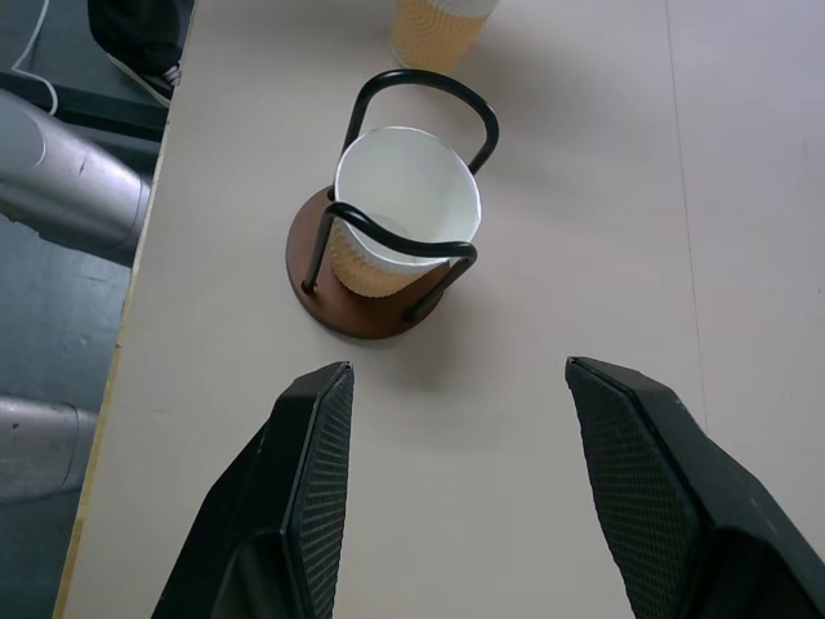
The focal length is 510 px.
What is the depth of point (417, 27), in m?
0.333
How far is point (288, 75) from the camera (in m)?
0.347
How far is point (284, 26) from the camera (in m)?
0.355
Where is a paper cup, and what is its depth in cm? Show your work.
Location: (433, 31)
Edge pixels: (392, 36), (476, 36)
Apparent size = 476 - 392 = 84 px
Physical size ~ 5.7 cm
Distance from the camera = focal length * physical size / apparent size = 510 * 5.7 / 84 = 34.6 cm
